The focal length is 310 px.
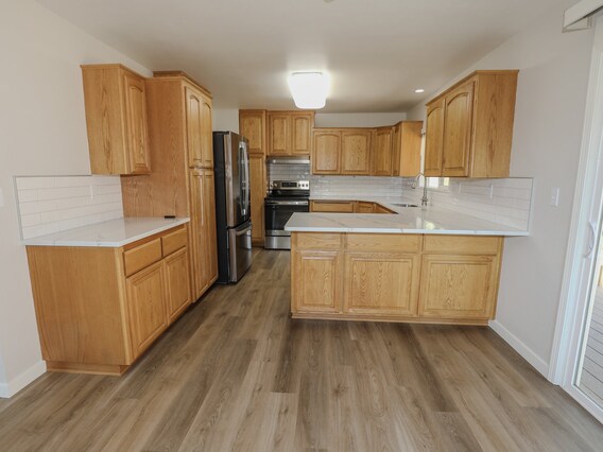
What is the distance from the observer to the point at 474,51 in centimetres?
291

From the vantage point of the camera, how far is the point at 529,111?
93.3 inches

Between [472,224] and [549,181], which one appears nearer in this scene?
[549,181]

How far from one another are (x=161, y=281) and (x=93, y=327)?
56cm

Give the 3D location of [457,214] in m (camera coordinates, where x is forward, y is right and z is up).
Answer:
(3.37, 1.63, 0.12)

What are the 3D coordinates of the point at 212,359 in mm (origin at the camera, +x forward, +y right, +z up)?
(2236, -644, -963)

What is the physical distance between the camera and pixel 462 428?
167 cm

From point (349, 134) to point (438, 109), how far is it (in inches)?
93.8

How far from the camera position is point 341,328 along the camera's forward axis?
9.04 ft

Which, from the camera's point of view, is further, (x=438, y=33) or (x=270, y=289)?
(x=270, y=289)

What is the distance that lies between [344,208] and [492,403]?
3.83 meters

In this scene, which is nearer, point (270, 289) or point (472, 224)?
point (472, 224)

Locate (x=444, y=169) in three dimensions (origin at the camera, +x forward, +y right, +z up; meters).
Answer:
(3.08, 1.37, 0.55)

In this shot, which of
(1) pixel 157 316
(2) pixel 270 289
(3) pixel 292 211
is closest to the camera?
(1) pixel 157 316

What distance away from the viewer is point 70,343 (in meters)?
2.00

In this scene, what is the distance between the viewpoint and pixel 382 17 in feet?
7.40

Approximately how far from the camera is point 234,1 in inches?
79.5

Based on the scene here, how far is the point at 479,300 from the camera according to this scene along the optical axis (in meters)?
2.76

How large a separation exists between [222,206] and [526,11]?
313cm

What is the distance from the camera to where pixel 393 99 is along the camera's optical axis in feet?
15.4

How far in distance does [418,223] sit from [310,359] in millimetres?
1487

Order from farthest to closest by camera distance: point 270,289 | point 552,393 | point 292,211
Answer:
1. point 292,211
2. point 270,289
3. point 552,393

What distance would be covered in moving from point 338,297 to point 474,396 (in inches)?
47.2
